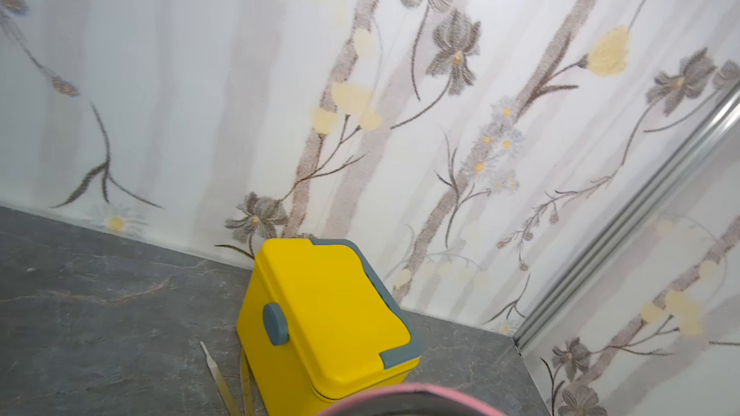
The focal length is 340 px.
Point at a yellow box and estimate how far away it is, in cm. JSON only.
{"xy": [330, 342], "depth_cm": 36.1}
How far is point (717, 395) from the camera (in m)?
0.564
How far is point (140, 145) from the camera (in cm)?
47.5
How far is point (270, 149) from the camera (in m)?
0.522
